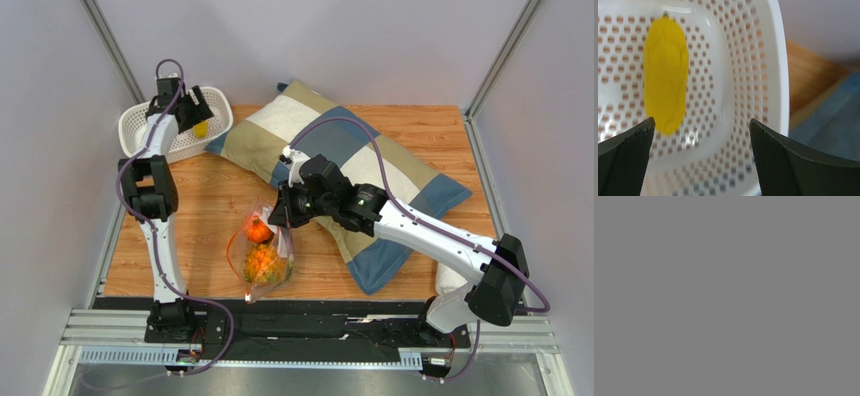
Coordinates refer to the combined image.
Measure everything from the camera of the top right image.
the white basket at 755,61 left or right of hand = right
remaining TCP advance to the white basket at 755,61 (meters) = 0.077
